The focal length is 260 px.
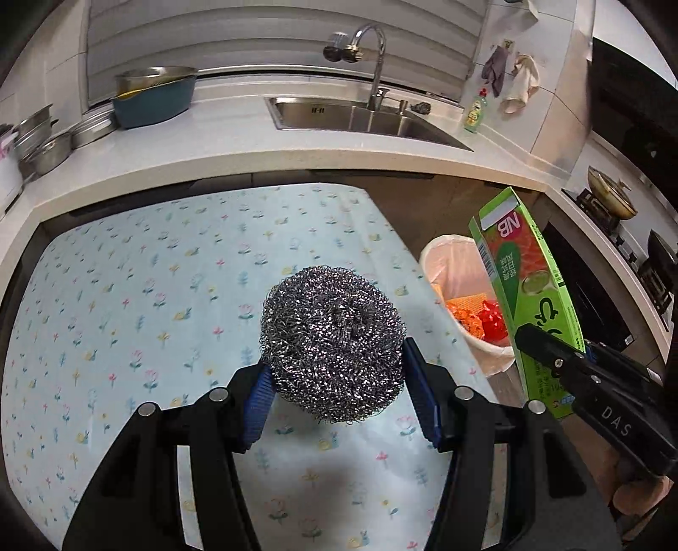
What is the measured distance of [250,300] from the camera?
0.883 feet

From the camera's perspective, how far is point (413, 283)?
0.322m

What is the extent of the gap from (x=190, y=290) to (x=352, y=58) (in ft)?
2.203

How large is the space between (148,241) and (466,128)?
118.9 centimetres

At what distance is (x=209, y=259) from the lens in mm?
298

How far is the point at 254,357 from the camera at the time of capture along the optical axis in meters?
0.227

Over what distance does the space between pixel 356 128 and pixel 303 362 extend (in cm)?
96.2

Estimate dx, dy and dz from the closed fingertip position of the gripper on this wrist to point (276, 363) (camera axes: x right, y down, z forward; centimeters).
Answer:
(-2.2, -0.3, -4.3)

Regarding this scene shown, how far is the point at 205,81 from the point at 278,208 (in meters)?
0.722

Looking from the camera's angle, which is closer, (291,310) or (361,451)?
(291,310)

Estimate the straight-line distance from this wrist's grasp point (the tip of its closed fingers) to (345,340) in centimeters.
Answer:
3.0

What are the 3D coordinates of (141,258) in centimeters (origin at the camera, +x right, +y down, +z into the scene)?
(-27.1, -2.2, 28.0)

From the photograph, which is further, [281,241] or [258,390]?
[281,241]

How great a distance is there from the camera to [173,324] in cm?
23.1

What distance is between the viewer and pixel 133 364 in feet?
0.625

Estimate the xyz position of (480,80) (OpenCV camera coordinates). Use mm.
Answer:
(660, -916, 835)

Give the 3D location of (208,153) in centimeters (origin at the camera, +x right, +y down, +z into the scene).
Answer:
(-21.8, -20.1, 36.0)

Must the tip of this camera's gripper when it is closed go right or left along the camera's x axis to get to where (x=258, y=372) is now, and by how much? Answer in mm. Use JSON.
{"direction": "left", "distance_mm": 30}

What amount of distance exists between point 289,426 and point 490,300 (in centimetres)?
46.7

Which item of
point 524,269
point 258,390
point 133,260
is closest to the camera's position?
point 258,390

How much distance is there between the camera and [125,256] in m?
0.278

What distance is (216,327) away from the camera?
24.0 centimetres

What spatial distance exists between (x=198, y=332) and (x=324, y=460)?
17.1 cm

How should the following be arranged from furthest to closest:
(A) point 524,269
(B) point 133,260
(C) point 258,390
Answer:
(B) point 133,260
(A) point 524,269
(C) point 258,390

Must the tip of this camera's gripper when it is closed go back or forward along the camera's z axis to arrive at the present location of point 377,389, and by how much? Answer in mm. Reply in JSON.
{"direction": "back", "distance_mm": 32}

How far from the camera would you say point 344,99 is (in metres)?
0.832

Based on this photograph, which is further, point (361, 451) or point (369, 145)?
point (369, 145)
